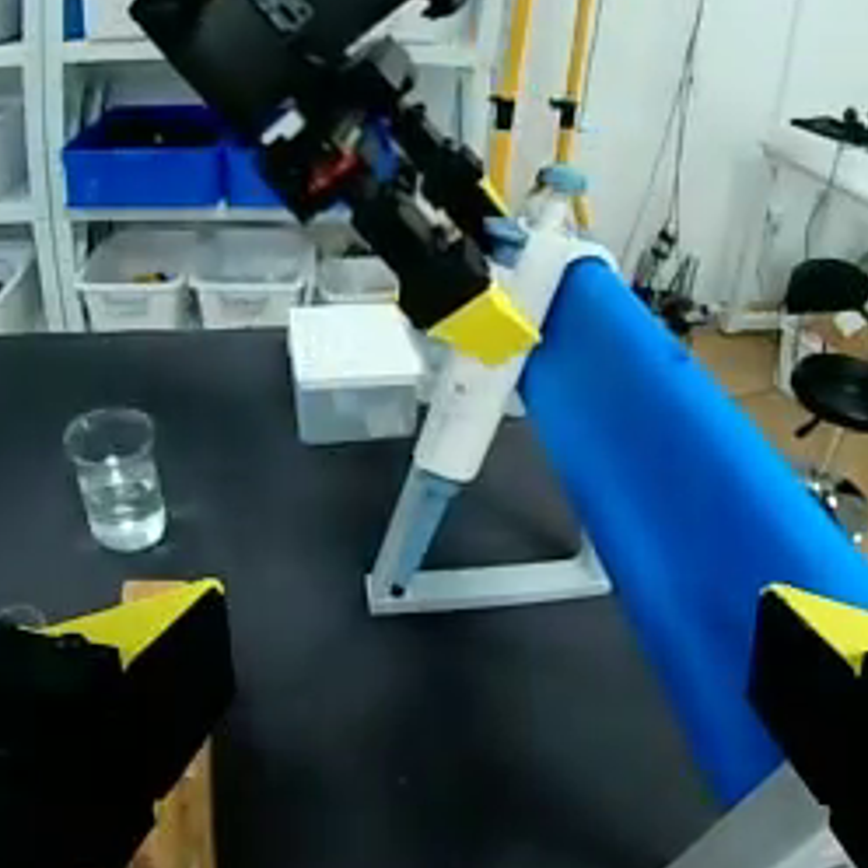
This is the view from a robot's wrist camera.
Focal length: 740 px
Query: Would the white box @ (355,365) go between two walls 0.2 m apart?
A) No
B) Yes
Result: B
Query: distance camera the white box @ (355,365)
A) 0.32 m
B) 0.09 m
C) 0.17 m
D) 0.60 m
Result: D
